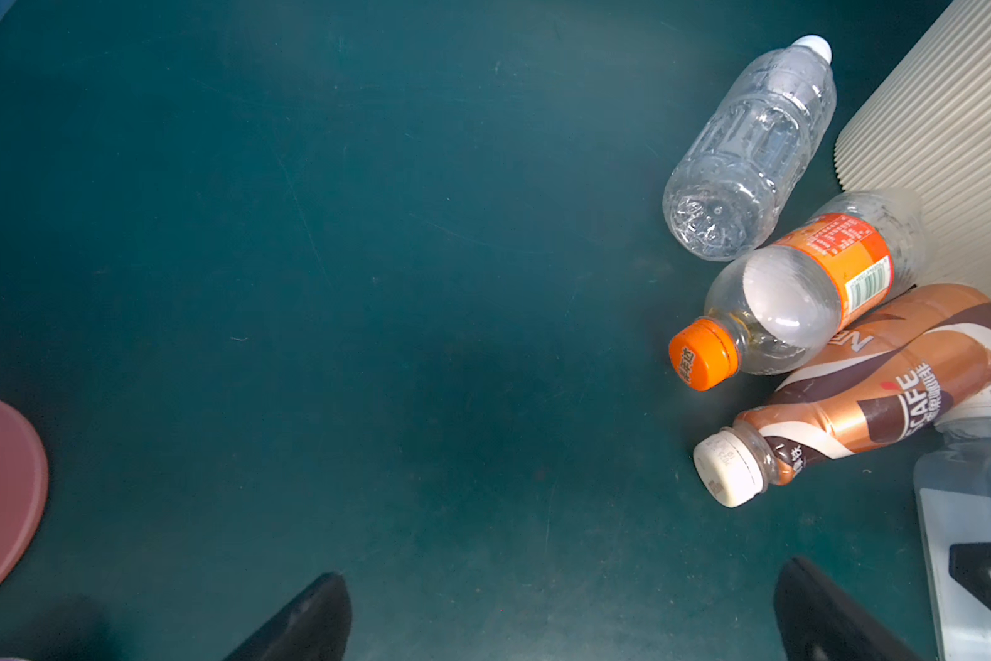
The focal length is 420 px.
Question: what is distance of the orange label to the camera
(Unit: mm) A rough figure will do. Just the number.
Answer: 209

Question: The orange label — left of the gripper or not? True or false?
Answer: False.

